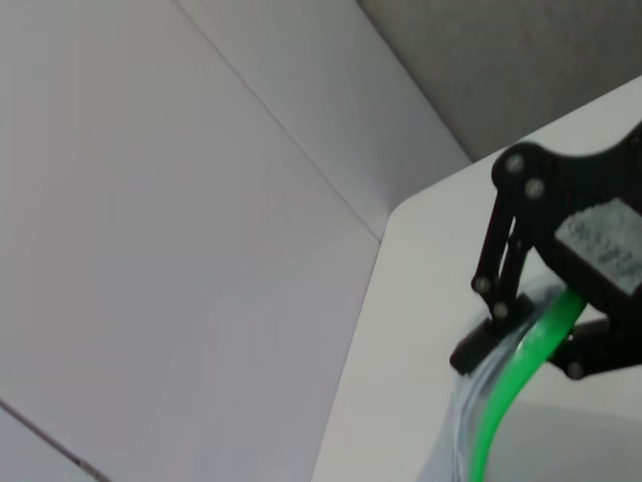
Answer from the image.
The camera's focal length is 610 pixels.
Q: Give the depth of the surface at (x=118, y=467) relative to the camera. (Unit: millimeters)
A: It's about 364 millimeters away.
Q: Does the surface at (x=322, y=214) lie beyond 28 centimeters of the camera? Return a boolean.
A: true
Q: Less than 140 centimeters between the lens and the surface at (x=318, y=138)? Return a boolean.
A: true
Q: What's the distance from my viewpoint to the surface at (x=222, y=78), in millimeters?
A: Looks like 586 millimeters.
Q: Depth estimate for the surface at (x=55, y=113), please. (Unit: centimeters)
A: 42.7 centimeters or so.
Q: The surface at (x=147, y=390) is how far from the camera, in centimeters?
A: Looks like 39.9 centimeters.
